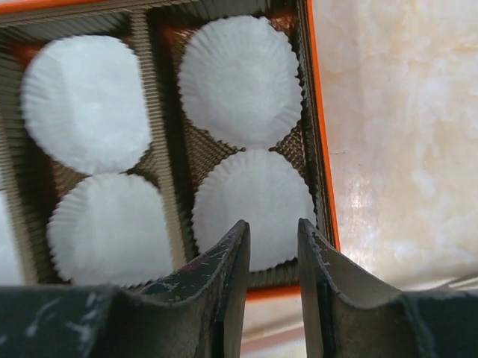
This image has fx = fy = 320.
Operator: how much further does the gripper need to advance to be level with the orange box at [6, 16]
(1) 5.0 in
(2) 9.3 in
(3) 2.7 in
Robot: 1
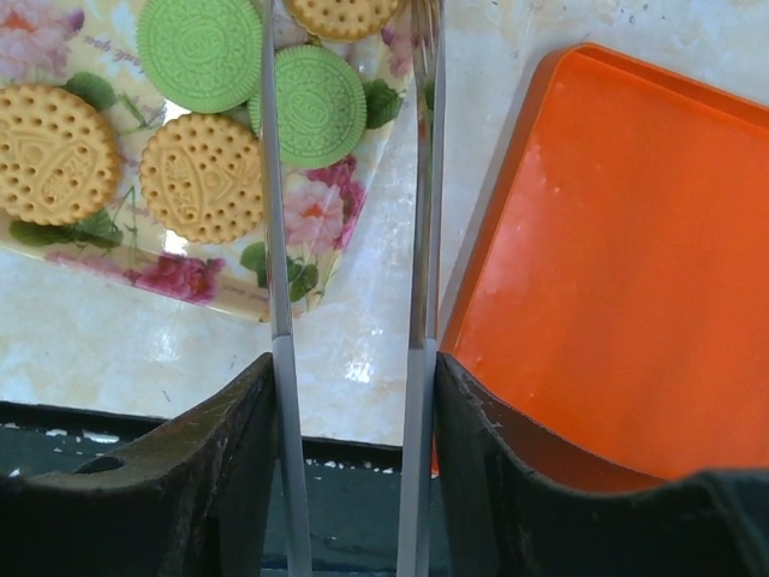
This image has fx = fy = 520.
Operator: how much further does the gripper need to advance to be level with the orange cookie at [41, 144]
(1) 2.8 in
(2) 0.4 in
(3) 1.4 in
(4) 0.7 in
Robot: 1
